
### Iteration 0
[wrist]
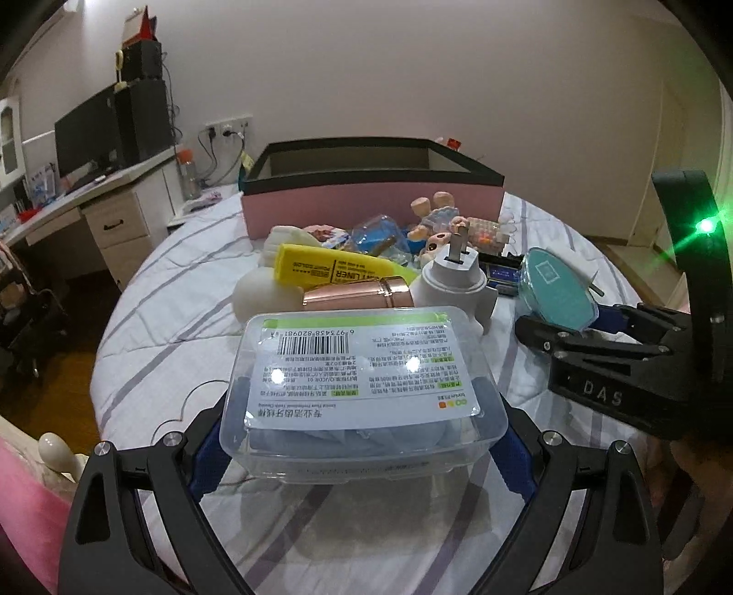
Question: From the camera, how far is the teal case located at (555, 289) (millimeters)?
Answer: 157 mm.

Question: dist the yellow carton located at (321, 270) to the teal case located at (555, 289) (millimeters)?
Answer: 153 mm.


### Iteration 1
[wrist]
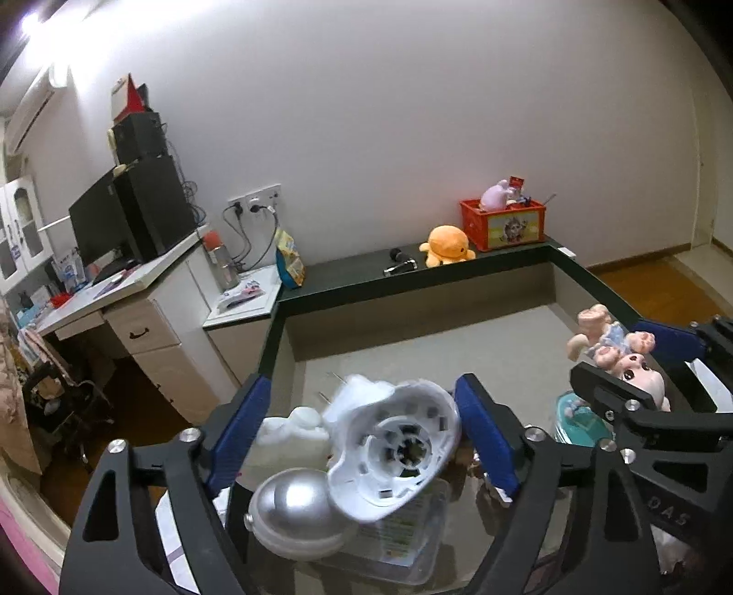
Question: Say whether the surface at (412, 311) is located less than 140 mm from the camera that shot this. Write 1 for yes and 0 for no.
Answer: 0

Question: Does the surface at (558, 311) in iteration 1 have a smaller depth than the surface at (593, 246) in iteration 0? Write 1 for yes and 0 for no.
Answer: 1

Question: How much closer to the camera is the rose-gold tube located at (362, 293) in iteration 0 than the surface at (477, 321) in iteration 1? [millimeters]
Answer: 112 mm.


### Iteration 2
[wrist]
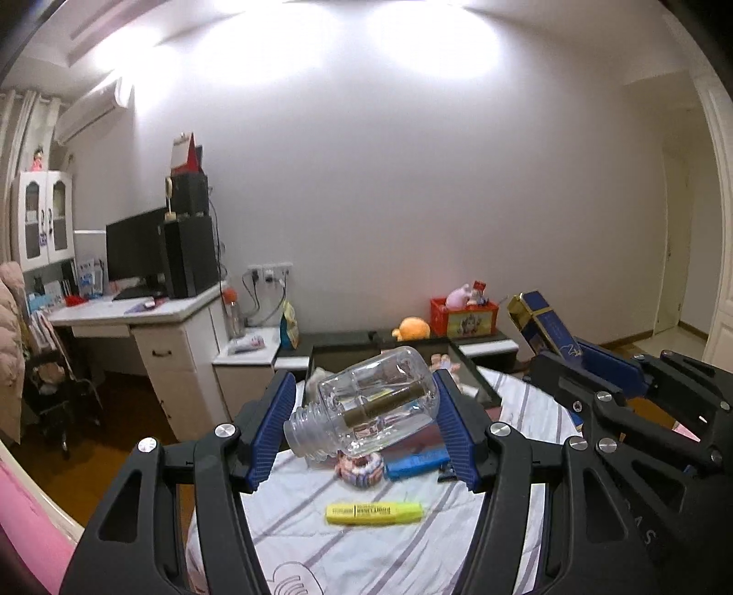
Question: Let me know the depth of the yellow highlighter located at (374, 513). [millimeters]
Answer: 230 mm.

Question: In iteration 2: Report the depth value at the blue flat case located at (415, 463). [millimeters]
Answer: 295 mm.

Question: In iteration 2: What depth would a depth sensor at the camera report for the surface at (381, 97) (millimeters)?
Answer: 1200 mm.


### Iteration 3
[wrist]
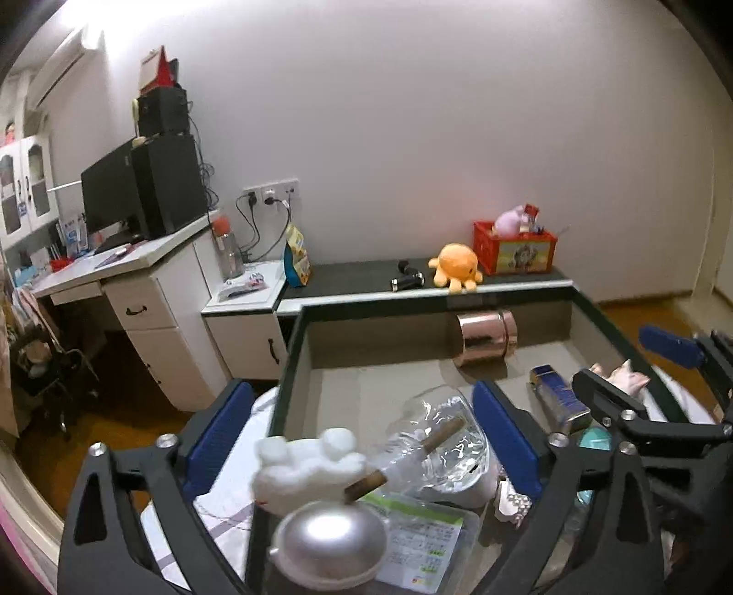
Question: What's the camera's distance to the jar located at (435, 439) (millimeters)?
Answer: 110 mm.

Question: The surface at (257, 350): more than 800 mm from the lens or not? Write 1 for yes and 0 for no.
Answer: 1

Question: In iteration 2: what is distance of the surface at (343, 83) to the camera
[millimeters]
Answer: 1167 mm.


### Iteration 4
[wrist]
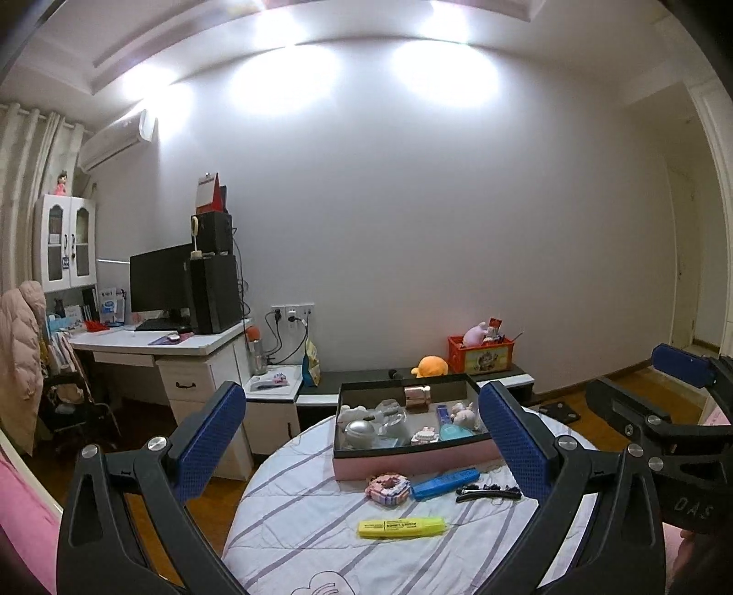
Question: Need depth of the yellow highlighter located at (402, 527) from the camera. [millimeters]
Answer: 245 mm.

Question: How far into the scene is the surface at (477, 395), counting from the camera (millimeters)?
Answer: 501 mm.

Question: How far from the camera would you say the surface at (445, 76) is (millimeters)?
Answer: 1299 mm.


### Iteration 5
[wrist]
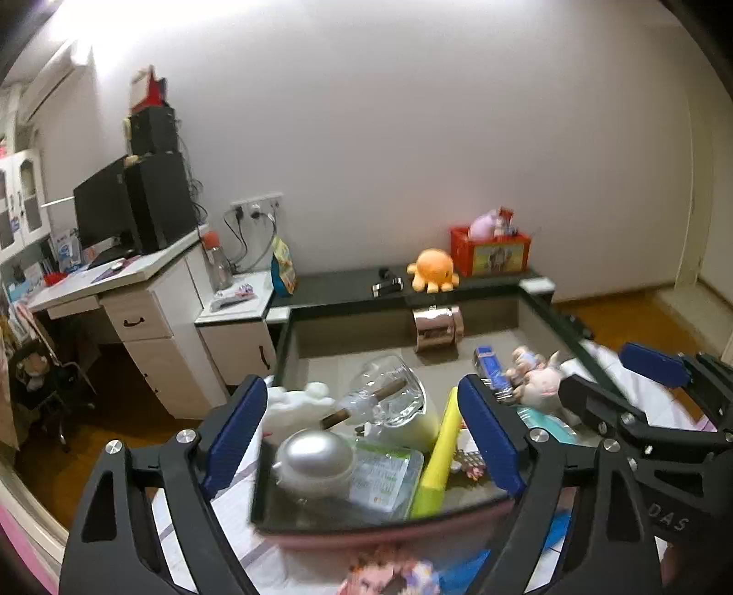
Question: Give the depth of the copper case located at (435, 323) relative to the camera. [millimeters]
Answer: 278 mm.

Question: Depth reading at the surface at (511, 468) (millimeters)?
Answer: 61 mm.

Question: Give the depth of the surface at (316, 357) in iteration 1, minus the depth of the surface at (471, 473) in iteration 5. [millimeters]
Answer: 98 mm.

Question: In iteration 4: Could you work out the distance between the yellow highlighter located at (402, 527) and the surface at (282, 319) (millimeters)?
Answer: 1339 mm.

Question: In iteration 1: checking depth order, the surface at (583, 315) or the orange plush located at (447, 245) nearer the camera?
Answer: The surface at (583, 315).

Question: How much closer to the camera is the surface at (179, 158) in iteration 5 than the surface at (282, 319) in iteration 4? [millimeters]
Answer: 607 mm.

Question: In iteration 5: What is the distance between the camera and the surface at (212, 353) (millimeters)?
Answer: 1020 mm.

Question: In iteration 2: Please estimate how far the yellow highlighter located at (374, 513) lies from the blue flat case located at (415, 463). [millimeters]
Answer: 86 mm.

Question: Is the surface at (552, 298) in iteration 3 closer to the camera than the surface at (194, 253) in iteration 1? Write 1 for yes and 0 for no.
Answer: 1

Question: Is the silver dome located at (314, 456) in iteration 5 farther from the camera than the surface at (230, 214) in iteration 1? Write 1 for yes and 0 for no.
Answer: 0

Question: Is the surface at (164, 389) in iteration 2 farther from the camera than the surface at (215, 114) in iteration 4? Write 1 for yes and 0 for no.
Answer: 0

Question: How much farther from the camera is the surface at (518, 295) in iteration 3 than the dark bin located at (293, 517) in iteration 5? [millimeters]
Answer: 109 mm.

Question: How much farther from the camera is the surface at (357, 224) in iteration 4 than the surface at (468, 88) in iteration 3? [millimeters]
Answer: 610 mm.

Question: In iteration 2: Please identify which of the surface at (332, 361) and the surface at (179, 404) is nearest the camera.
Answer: The surface at (332, 361).

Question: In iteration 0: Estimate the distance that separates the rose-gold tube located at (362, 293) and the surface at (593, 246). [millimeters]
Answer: 347 mm.

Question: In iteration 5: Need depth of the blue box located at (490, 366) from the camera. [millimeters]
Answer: 242 mm.

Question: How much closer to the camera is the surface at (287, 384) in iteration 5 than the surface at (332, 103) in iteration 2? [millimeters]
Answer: 957 mm.

